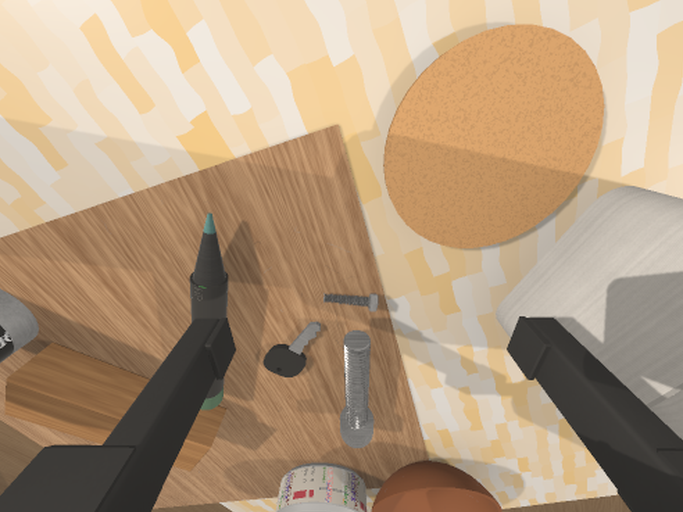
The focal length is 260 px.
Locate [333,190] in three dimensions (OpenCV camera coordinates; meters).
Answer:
(-0.004, -0.031, 0.123)

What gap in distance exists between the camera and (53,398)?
6.27 inches

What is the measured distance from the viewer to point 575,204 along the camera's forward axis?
0.411ft

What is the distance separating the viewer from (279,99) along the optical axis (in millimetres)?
107

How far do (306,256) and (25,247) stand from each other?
0.506 ft

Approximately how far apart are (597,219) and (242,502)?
42.1cm

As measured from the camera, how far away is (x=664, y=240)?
96mm

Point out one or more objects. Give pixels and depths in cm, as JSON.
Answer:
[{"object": "bin", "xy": [625, 296], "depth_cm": 10.0}, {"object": "coaster", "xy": [493, 136], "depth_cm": 10.8}, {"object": "bolt", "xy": [354, 300], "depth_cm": 14.6}, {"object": "bowl", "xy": [433, 501], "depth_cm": 26.4}, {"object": "marker", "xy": [210, 293], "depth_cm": 13.2}, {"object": "block", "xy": [90, 400], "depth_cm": 16.7}]

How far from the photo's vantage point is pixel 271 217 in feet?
0.428

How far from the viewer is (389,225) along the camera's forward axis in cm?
13.2

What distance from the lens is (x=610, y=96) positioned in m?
0.104

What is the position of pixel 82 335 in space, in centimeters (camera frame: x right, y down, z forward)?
(-17.4, 5.3, 17.4)

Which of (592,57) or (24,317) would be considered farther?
(24,317)

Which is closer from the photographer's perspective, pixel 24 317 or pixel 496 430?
pixel 24 317

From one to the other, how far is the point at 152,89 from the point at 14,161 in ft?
0.264

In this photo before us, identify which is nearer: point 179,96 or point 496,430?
point 179,96

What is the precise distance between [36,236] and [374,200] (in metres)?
0.180

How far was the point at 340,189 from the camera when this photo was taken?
4.84 inches
